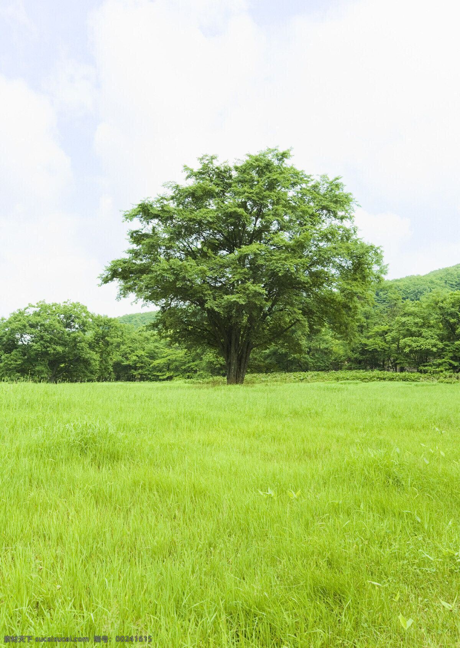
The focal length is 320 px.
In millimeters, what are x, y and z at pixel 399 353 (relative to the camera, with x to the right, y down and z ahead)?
(24040, 4166, 45125)

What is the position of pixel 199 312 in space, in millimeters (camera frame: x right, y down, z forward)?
(-1953, -725, 20359)

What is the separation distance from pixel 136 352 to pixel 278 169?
5305cm

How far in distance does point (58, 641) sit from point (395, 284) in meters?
83.5

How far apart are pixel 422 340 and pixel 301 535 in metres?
42.8

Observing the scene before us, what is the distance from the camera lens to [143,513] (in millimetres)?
2488

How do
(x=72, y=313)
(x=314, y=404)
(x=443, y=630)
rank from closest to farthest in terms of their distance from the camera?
(x=443, y=630) → (x=314, y=404) → (x=72, y=313)

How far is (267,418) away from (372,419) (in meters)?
2.13

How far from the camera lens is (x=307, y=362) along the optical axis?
52.7 m

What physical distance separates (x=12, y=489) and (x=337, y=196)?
23.1 metres

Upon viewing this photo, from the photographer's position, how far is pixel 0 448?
3.57m

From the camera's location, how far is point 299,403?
8.17 metres

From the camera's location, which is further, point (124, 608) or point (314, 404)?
point (314, 404)

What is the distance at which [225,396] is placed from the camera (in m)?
9.98

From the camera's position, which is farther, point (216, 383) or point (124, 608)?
point (216, 383)

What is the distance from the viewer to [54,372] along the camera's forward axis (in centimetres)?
4759

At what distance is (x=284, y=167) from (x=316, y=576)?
22908 mm

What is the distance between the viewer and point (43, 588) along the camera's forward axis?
1.63m

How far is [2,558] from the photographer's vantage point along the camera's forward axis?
6.14ft

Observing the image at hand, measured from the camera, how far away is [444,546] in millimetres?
2031

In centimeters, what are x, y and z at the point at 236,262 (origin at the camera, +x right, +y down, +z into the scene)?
(36, -348, 1797)

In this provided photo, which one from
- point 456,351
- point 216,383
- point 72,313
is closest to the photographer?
point 216,383

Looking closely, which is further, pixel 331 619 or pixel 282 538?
pixel 282 538
